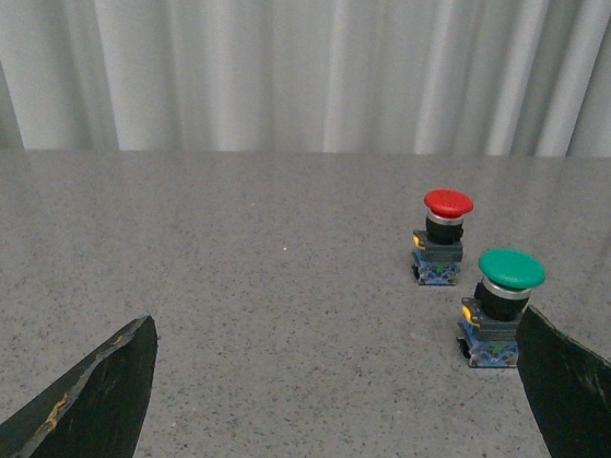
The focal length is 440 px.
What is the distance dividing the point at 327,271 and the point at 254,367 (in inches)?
5.08

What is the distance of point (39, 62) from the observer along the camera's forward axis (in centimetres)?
61.7

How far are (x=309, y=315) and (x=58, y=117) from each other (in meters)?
0.556

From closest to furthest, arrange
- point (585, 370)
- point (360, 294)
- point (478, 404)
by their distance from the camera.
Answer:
point (585, 370)
point (478, 404)
point (360, 294)

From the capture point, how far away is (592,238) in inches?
18.20

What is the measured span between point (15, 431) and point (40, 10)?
27.80 inches

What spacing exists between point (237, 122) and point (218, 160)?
2.55 inches

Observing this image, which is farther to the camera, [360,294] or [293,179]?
[293,179]

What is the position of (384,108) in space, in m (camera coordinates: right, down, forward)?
(0.119, -0.183, 0.670)

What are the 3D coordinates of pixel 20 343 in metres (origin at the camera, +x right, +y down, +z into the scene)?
(-0.204, 0.082, 0.301)

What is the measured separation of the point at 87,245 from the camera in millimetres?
423

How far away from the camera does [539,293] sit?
37.6 cm

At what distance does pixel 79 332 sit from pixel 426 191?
0.425 meters

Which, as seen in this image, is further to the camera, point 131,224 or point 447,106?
point 447,106

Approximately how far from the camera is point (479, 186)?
1.912 feet

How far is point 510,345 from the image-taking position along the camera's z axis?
0.288 m

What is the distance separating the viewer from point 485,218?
50.0 centimetres

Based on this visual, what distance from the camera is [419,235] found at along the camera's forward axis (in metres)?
0.377

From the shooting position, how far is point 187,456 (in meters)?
0.232

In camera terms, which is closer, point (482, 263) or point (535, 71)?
point (482, 263)

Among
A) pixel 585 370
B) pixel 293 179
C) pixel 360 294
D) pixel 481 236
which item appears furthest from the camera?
pixel 293 179

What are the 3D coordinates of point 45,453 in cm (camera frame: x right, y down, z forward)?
(-3.7, 3.2, 6.0)
